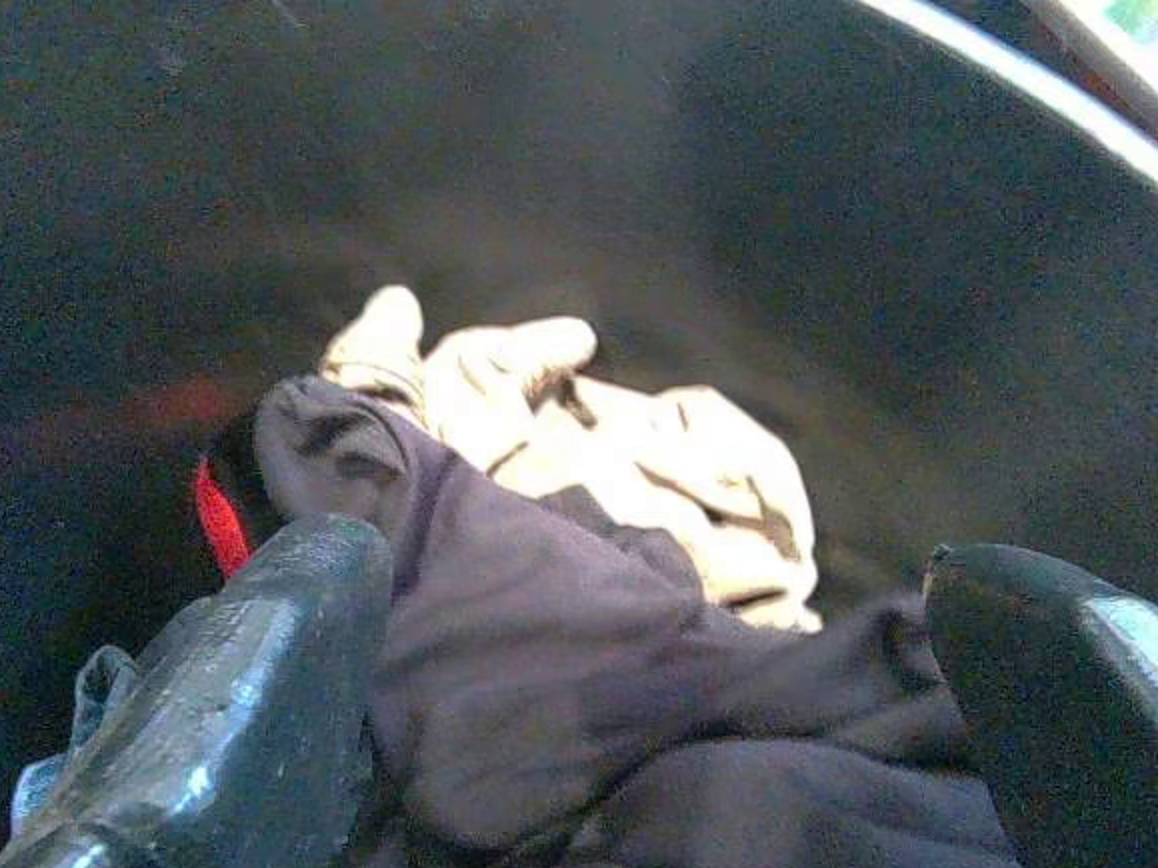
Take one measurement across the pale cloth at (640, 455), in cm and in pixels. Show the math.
Actual size: about 18.0 cm
Edges: (368, 304), (810, 549)
Apparent size = sqrt((810 - 368)^2 + (549 - 304)^2) = 505 px
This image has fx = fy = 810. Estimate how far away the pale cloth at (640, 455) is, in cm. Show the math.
Depth = focal length * actual size / apparent size = 810 * 18.0 / 505 = 28.9 cm
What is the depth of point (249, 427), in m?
0.24
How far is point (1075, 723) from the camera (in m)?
0.07
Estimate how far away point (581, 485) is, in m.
0.28
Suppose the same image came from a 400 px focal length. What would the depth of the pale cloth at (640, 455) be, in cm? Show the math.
Depth = focal length * actual size / apparent size = 400 * 18.0 / 505 = 14.3 cm
